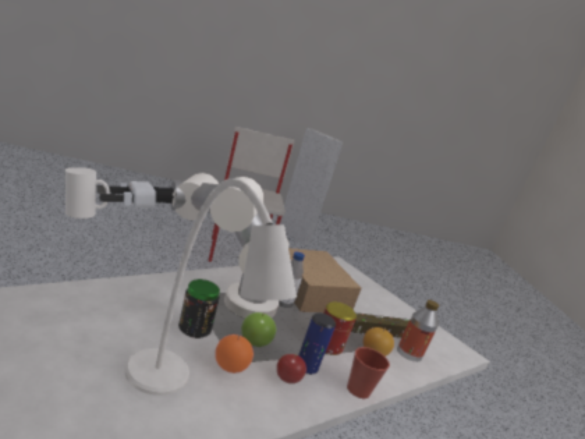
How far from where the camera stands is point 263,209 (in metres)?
0.595

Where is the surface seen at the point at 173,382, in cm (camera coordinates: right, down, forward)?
(-22.5, 31.1, 84.4)

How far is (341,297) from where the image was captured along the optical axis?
1.300 metres

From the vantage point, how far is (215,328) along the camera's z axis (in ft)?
3.536

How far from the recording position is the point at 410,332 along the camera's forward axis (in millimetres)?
1189

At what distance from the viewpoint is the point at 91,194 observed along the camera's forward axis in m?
1.142

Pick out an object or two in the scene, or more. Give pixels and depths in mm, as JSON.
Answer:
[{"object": "can", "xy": [316, 342], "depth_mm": 988}, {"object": "box", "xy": [378, 321], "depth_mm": 1259}, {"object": "mug", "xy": [82, 193], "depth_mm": 1123}]

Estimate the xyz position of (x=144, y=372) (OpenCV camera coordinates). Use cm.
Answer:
(-28.2, 29.4, 84.4)

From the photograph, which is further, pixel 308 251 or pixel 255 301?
pixel 308 251

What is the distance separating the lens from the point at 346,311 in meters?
1.107

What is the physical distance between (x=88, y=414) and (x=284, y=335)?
1.708 ft

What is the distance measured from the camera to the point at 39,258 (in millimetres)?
2530

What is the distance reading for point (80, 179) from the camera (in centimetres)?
111.0

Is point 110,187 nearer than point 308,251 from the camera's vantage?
Yes

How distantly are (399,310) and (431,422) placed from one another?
1.070m

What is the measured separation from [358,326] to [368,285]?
0.334 meters

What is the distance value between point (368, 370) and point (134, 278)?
2.075 feet
